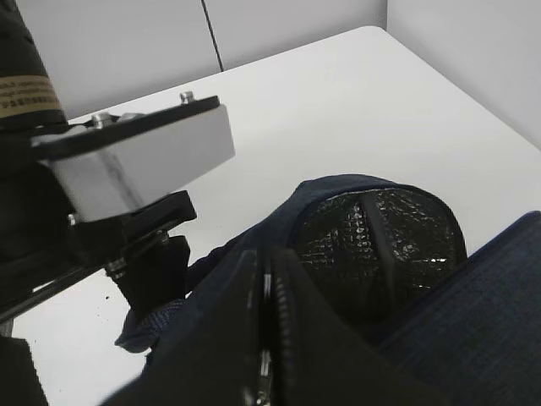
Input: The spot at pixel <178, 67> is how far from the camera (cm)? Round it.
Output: 73cm
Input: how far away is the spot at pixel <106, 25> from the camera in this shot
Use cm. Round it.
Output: 66cm
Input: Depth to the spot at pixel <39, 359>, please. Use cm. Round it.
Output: 41cm
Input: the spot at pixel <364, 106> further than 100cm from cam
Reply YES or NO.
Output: NO
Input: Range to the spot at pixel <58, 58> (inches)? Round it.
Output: 26in
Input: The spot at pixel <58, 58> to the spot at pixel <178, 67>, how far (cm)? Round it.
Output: 19cm
